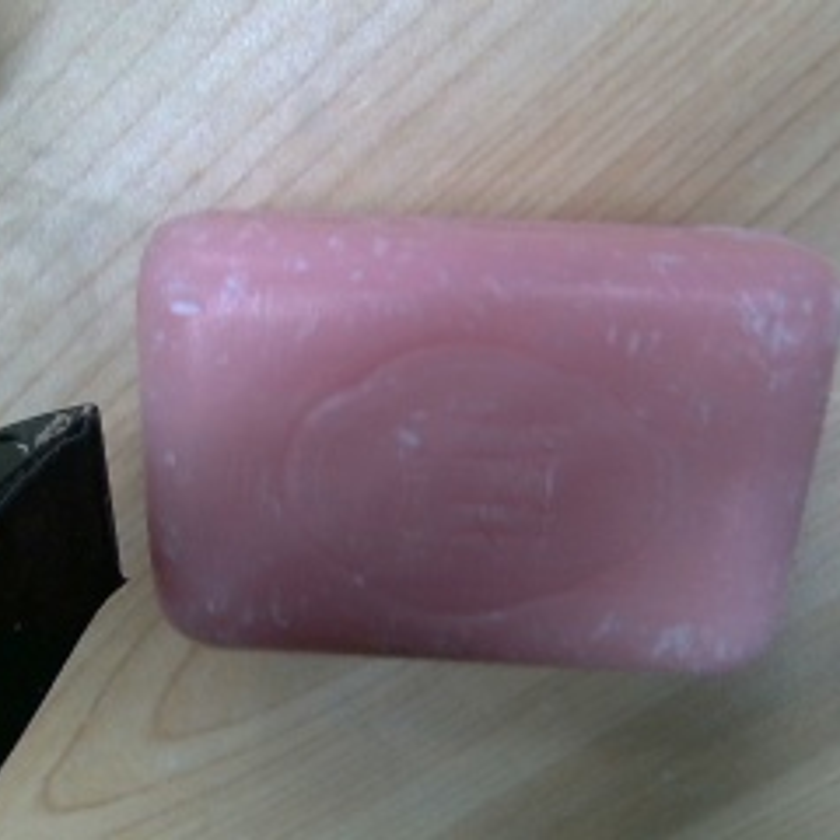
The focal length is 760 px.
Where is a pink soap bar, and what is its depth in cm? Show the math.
Pixel: (484, 414)
Edges: (143, 431), (812, 453)
Span in the image = sqrt((812 - 143)^2 + (453 - 431)^2) = 669 px
Actual span: about 6.2 cm
Depth = focal length * actual span / span in the image = 760 * 6.2 / 669 = 7.0 cm
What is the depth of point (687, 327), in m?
0.072
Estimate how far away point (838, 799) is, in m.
0.130
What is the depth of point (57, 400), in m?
0.113
